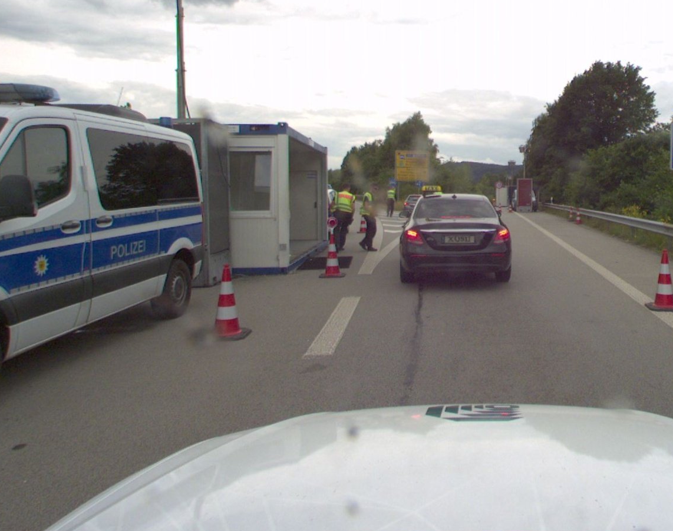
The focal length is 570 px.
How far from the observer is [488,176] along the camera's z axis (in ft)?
145

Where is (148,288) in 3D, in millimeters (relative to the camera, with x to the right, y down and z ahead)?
(-1951, 207, 6968)

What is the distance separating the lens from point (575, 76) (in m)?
43.4

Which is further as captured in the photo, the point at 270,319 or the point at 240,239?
the point at 240,239

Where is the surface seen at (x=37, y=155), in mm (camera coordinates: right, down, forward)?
(-2588, -1022, 5784)

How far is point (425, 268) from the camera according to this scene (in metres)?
8.58

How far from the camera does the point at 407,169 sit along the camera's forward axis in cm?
5548

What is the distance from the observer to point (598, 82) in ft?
133

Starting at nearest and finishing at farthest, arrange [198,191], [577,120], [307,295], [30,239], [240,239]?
[30,239] → [198,191] → [307,295] → [240,239] → [577,120]

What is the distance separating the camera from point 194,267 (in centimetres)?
819

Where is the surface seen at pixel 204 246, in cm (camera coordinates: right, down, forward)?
(-168, -30, 837)

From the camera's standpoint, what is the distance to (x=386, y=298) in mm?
8336

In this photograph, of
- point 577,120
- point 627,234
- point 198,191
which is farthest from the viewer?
point 577,120

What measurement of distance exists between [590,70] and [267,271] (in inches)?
1566

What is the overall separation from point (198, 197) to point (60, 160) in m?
2.37

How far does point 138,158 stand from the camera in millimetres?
7867

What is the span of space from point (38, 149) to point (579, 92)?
4312cm

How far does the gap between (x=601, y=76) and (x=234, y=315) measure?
43883mm

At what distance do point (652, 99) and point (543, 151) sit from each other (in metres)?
20.0

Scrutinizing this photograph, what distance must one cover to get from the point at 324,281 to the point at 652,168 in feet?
69.1

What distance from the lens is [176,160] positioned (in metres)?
7.77

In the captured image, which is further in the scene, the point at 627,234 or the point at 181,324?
the point at 627,234

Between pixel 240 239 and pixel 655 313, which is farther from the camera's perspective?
pixel 240 239
